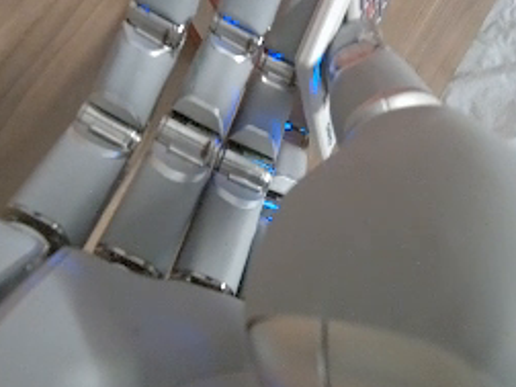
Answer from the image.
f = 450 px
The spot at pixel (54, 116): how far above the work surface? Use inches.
0.0 in
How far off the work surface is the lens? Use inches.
7.1 in
